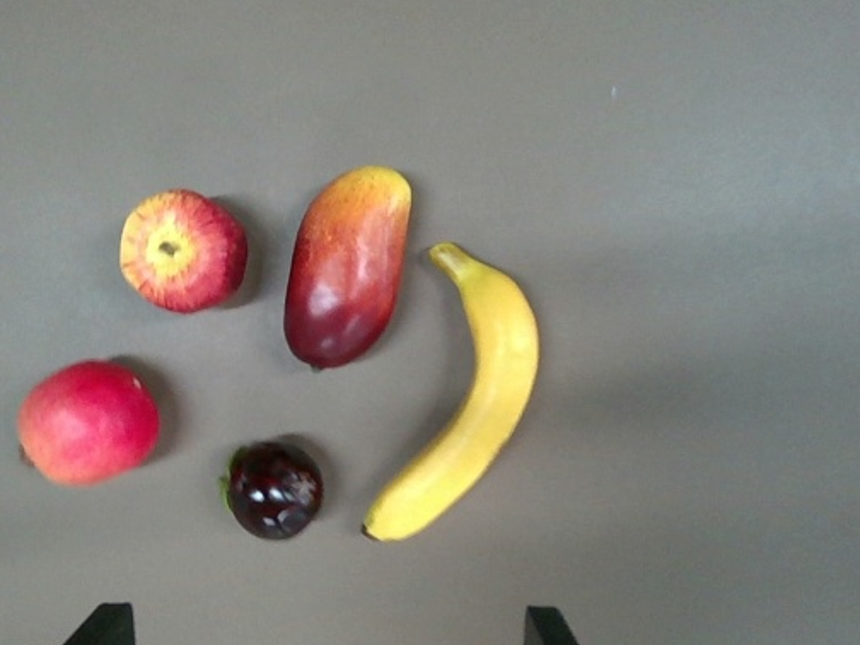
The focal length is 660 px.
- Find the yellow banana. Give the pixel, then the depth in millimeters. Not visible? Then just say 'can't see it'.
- [471, 400], 398 millimetres
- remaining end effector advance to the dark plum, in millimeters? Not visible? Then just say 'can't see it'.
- Roughly 229 millimetres
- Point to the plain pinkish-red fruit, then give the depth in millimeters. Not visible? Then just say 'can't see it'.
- [89, 422], 380 millimetres
